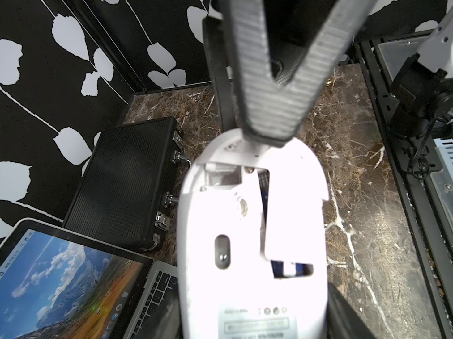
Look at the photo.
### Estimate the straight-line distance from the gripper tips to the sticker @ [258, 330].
0.9 inches away.

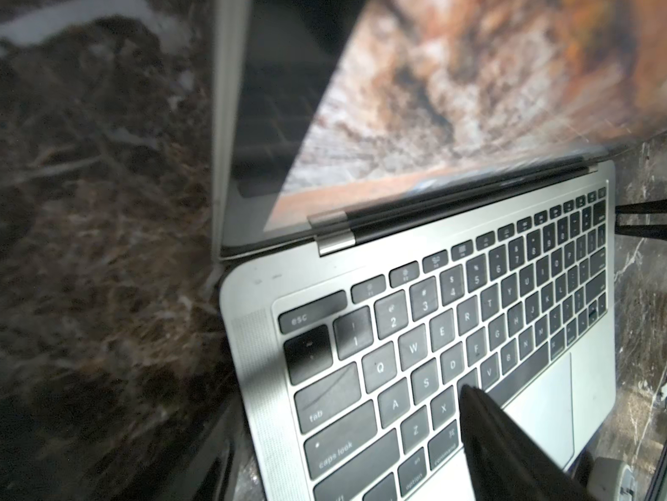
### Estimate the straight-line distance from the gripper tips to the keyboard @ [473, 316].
3.4 inches away.

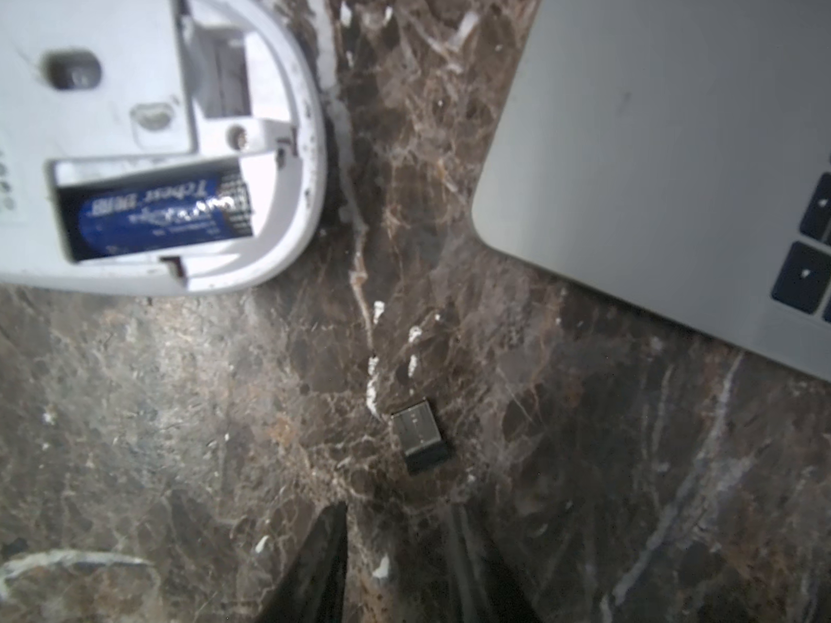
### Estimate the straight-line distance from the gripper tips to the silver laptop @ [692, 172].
4.8 inches away.

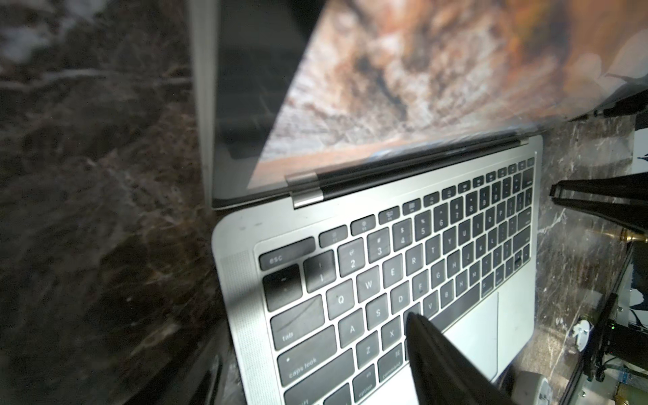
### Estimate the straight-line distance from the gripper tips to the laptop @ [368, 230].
2.0 inches away.

